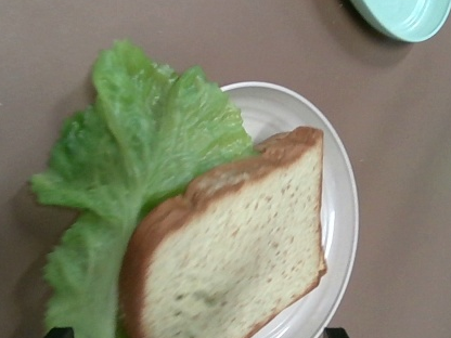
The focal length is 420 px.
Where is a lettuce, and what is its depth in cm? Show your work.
Position in the image: (156, 128)
Edges: (46, 324), (197, 67)
Size in the image = sqrt((197 - 46)**2 + (324 - 67)**2) = 298 px
Real size ~ 15.9 cm
Depth = focal length * real size / size in the image = 420 * 15.9 / 298 = 22.4 cm
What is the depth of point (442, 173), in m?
0.478
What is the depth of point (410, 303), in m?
0.442
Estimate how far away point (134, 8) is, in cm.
25.6
